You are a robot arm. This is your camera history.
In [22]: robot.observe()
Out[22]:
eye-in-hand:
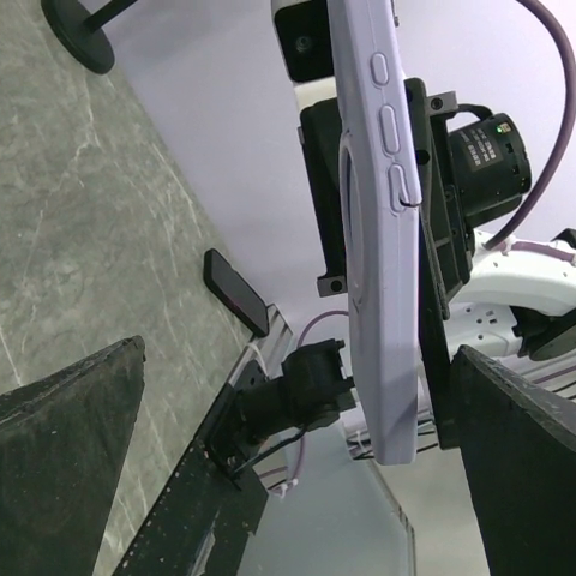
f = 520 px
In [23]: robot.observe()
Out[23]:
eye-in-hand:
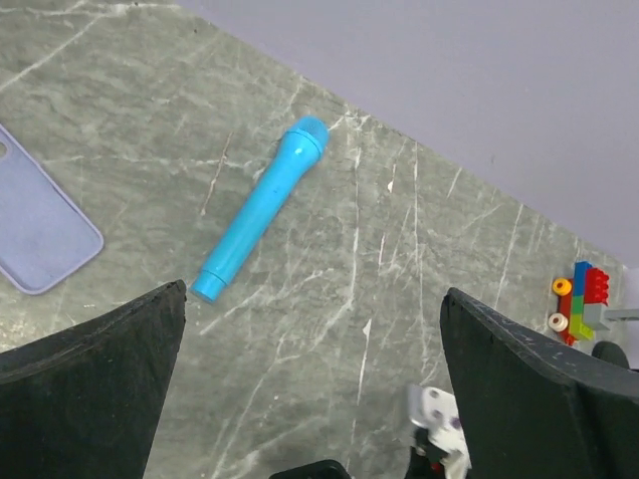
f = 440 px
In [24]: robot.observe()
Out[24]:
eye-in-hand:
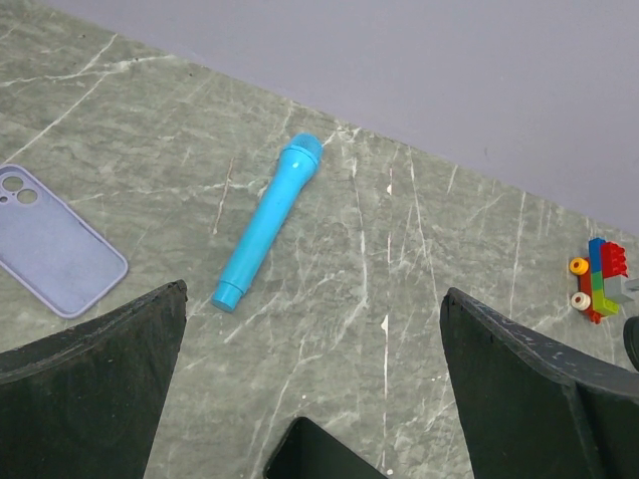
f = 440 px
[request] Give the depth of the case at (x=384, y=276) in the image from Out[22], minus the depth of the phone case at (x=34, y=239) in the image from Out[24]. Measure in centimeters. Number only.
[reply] -26.1
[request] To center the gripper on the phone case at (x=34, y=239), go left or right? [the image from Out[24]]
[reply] left
